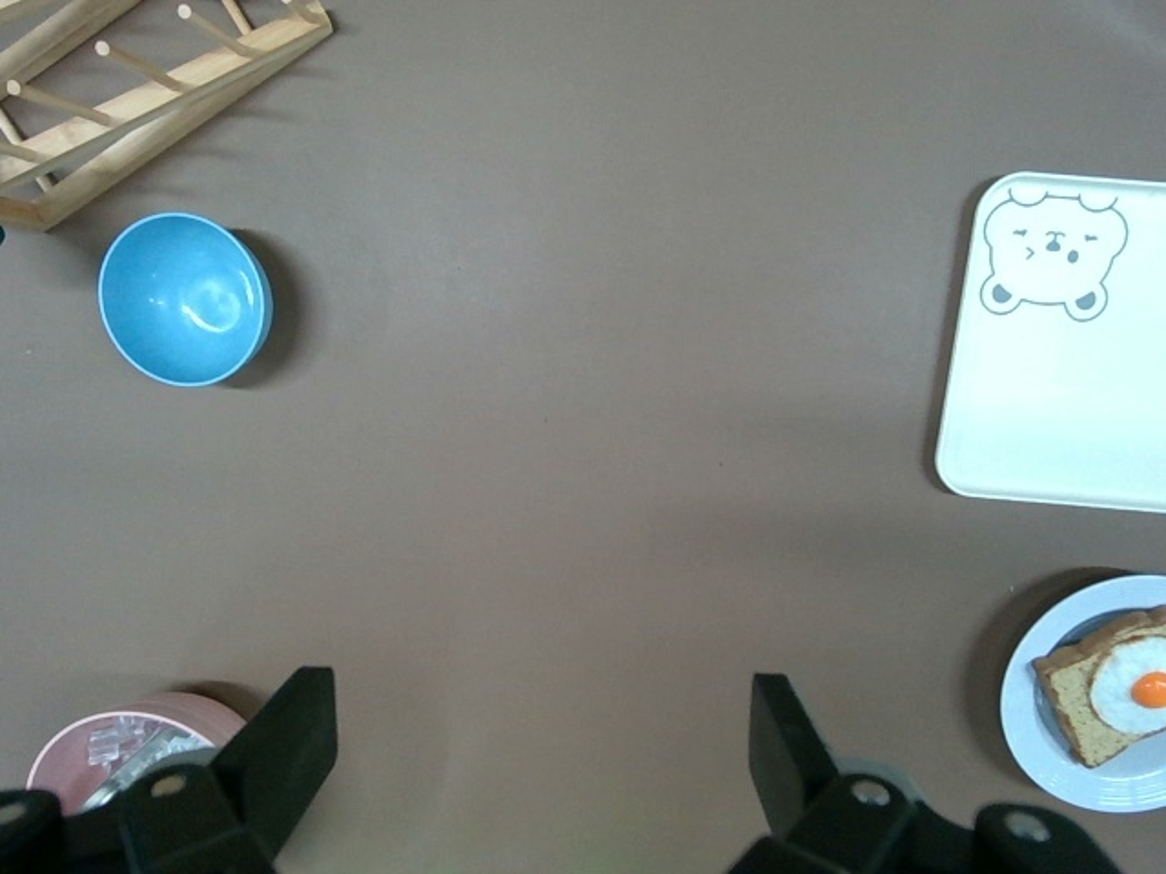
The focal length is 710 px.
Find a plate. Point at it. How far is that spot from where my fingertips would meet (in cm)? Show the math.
Where the fingertips would meet: pixel (544, 711), depth ~ 16.4 cm
Plate: pixel (1053, 410), depth ~ 59.4 cm
Ahead = object depth - fingertip depth = 59.4 - 16.4 = 43.0 cm
Right of the fingertips ~ 40.5 cm
Down from the fingertips ~ -9.1 cm
Distance = sqrt(ahead**2 + right**2 + down**2) = sqrt(43.0**2 + 40.5**2 + (-9.1)**2) = 59.8 cm
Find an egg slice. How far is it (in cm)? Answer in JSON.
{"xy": [1126, 692], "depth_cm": 58.6}
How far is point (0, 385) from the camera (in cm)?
62.4
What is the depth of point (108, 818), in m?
0.105
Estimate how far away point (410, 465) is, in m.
0.623
